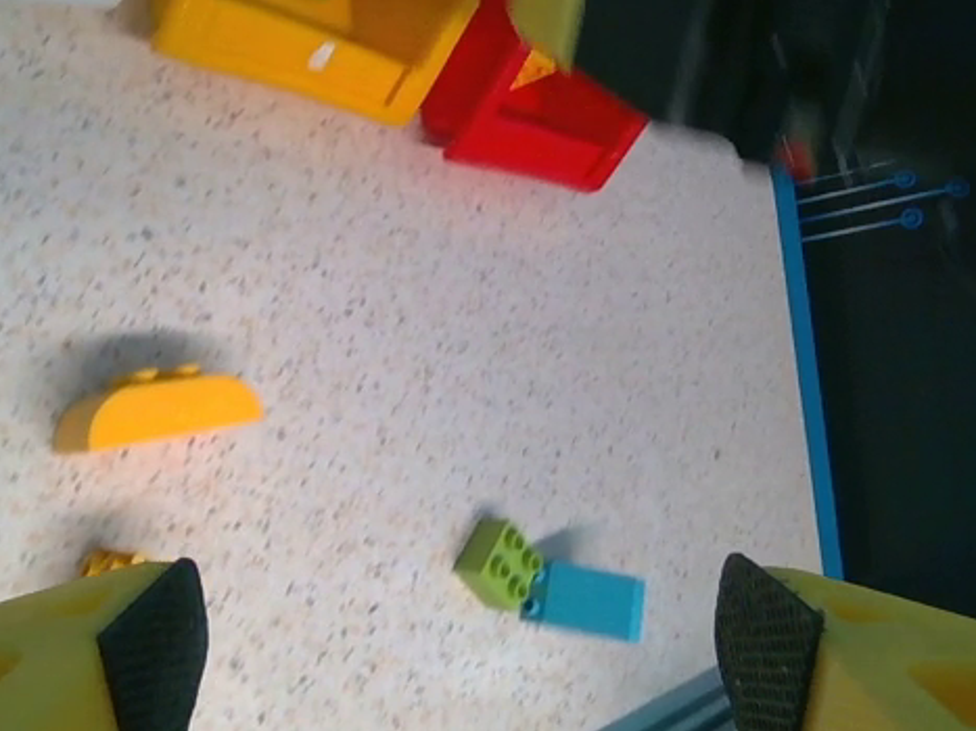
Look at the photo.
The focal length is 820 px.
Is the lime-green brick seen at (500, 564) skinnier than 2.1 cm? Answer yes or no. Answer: no
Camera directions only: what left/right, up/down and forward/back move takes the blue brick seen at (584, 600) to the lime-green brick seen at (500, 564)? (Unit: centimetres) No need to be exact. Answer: left: 4 / up: 3 / back: 3
